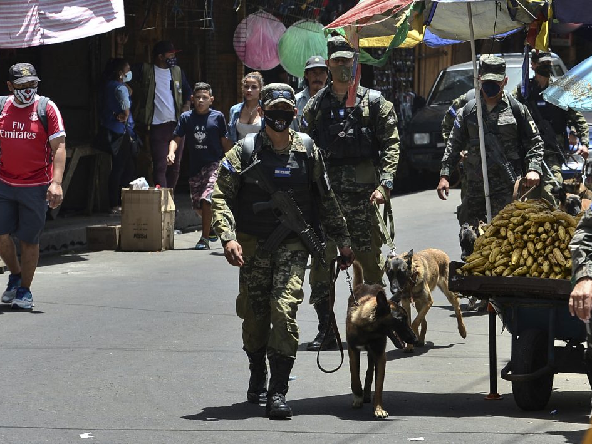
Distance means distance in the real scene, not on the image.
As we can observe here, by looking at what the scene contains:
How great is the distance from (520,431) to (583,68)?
3.65m

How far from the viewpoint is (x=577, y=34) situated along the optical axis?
49.5ft

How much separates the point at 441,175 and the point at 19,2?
18.8 feet

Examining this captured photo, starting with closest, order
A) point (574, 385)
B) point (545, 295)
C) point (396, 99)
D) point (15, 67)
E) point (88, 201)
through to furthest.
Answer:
1. point (545, 295)
2. point (574, 385)
3. point (15, 67)
4. point (88, 201)
5. point (396, 99)

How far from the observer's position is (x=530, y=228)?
494 inches

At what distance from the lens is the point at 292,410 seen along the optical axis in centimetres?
1238

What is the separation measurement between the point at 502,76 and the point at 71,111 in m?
13.4

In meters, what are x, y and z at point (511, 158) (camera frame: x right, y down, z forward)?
(1.78, -0.52, 17.55)

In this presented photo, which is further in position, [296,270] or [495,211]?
[495,211]

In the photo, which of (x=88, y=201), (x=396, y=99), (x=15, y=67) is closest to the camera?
(x=15, y=67)

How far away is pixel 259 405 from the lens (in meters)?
12.7

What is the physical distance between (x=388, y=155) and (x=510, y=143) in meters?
2.36

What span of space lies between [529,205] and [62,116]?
17420 millimetres

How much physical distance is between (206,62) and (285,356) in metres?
22.4

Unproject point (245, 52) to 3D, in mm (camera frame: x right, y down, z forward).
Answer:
(-741, -2510, 31410)

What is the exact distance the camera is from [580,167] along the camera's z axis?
27.3 m

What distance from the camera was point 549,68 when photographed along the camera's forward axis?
21.7 meters

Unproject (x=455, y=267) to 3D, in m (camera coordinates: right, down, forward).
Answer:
(0.94, 0.27, 12.50)

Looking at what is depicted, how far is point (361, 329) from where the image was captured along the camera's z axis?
41.0 feet

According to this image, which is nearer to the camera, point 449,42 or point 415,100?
point 449,42

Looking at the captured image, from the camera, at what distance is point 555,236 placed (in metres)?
12.3

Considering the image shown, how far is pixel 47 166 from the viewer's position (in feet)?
60.3

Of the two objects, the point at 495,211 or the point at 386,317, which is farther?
the point at 495,211
